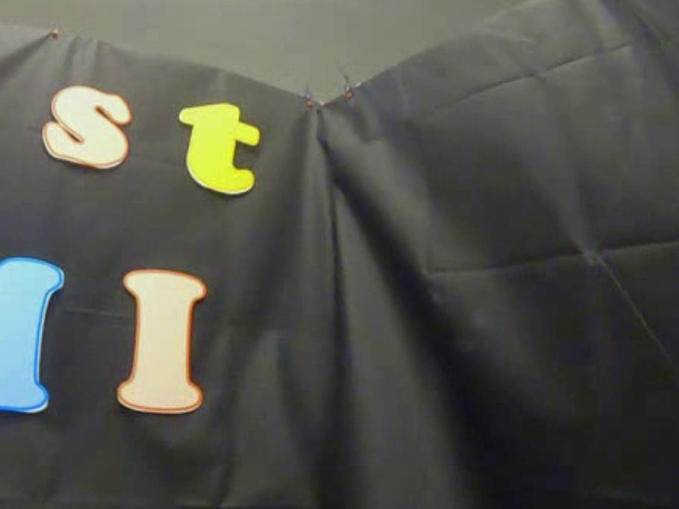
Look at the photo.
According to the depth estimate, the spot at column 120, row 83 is 103.2 cm from the camera.
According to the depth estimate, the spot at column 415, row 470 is 83.6 cm from the camera.
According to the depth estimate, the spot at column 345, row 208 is 118.7 cm from the camera.
